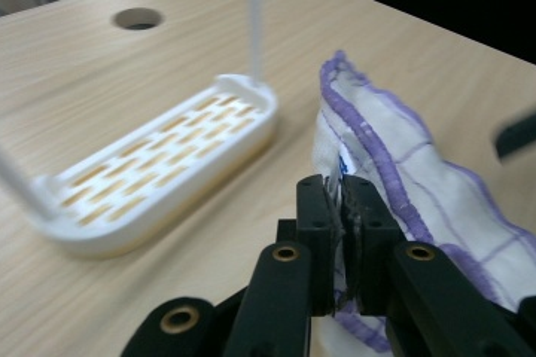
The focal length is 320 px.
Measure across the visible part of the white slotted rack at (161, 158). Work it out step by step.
Actual span: about 14.4 cm
Opposite edges: (26, 207), (271, 135)
Span in the image = sqrt((271 - 26)^2 + (207 - 135)^2) = 255 px
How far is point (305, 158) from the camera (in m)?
0.242
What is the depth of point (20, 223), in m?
0.182
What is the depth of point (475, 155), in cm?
26.7
